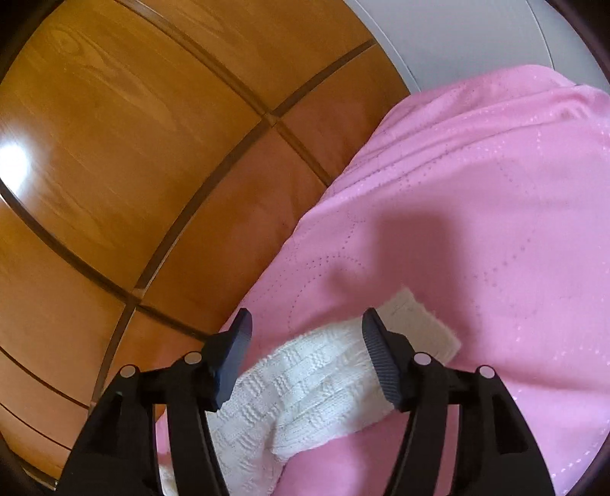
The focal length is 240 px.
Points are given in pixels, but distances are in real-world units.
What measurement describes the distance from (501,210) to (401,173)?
0.157 metres

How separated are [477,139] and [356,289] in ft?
0.794

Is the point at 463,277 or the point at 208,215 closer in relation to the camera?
the point at 463,277

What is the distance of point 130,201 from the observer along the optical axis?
24.9 cm

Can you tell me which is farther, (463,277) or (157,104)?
(157,104)

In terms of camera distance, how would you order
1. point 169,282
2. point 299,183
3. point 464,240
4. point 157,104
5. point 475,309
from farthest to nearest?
point 299,183, point 169,282, point 157,104, point 464,240, point 475,309

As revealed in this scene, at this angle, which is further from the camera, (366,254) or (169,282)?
(169,282)

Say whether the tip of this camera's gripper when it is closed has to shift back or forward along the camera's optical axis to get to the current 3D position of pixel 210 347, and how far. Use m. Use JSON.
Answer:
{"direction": "back", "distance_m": 0.045}

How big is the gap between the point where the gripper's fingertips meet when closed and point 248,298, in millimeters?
271

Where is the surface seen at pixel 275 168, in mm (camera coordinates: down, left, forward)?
(-137, 44, 347)

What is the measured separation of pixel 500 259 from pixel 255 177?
327mm

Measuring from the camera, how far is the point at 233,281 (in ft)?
1.226

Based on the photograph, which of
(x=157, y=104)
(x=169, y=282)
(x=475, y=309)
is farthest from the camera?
(x=169, y=282)

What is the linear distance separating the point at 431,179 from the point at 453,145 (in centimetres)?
6.6

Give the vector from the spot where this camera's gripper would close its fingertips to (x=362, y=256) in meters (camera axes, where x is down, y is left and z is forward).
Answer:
(-0.036, -0.066, 0.134)

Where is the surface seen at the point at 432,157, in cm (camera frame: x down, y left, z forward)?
(-12.9, -16.8, 25.3)

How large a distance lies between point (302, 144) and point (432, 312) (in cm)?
31.5

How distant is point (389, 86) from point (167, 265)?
0.567m

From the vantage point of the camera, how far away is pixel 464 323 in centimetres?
14.1

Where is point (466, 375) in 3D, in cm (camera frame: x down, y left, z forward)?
(4.5, -6.1, 6.4)

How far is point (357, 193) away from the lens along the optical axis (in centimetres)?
33.8

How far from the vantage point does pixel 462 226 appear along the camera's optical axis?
7.16 inches

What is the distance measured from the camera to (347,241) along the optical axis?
297 mm

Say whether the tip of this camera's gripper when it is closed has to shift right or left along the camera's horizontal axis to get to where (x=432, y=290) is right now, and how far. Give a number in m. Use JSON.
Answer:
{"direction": "right", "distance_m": 0.108}

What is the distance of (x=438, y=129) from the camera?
0.869ft

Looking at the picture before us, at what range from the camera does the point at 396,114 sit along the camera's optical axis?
389 mm

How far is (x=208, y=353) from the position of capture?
0.263 ft
